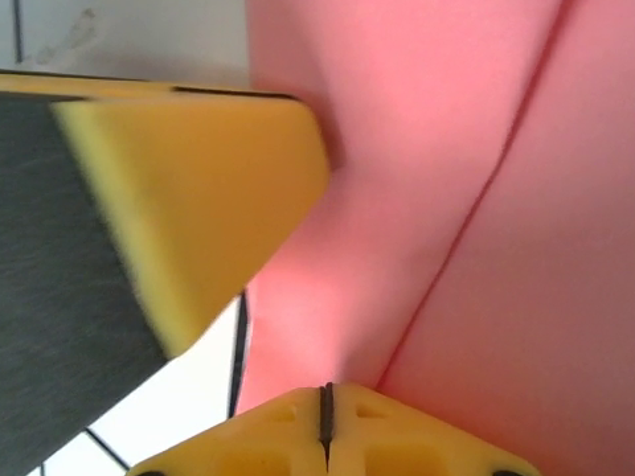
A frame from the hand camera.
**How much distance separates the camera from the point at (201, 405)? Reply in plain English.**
13.6 cm from the camera.

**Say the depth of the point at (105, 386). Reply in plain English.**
7.0 cm, roughly.

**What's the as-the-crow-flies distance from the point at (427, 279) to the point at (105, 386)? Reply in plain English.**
Somewhere around 5.2 cm.

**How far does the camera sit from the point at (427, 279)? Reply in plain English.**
8.8 cm, roughly.

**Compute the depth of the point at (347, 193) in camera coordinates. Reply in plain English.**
9.4 cm.

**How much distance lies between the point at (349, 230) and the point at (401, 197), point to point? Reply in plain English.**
About 1.3 cm.

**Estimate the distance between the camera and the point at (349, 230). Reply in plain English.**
Somewhere near 9.5 cm.

